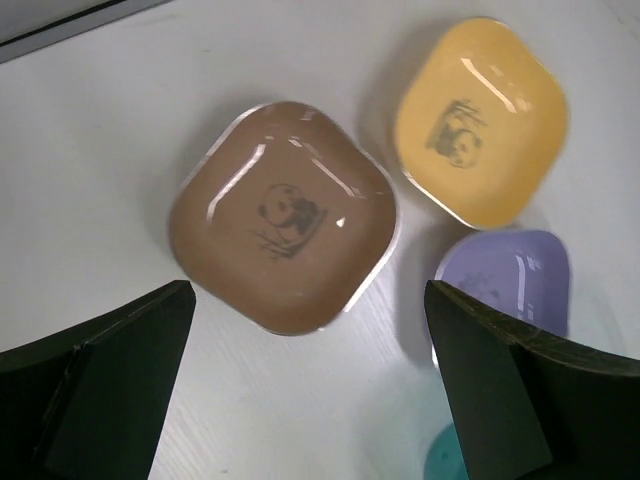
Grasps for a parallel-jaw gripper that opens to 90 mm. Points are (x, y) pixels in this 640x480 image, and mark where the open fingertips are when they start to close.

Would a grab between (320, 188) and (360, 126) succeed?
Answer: Yes

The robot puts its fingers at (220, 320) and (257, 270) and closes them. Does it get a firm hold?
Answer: Yes

